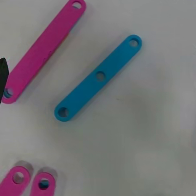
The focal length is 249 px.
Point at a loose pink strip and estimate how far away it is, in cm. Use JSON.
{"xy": [45, 47], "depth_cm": 24.0}
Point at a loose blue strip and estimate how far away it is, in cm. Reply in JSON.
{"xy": [98, 76], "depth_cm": 24.7}
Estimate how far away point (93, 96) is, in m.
0.246
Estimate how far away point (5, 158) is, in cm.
22.3
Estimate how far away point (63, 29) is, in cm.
24.7
